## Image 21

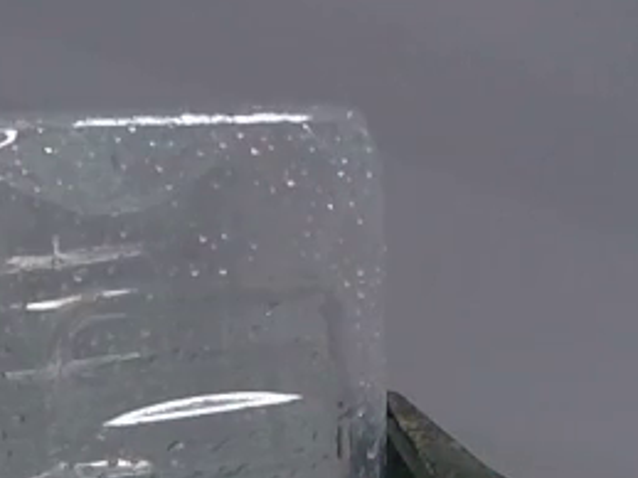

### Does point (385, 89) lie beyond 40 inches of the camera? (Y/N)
N

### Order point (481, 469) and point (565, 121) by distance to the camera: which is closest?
point (481, 469)

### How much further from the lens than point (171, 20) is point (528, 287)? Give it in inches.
4.7

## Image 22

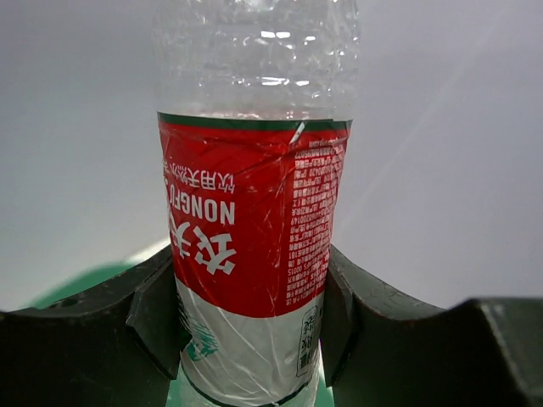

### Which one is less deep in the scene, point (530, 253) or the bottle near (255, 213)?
bottle near (255, 213)

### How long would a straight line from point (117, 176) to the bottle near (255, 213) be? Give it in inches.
15.0

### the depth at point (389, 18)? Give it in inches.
22.4

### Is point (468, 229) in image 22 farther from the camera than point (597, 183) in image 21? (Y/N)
Y

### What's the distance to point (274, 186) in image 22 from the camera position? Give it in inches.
3.1

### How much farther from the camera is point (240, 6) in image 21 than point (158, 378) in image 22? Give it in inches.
11.3

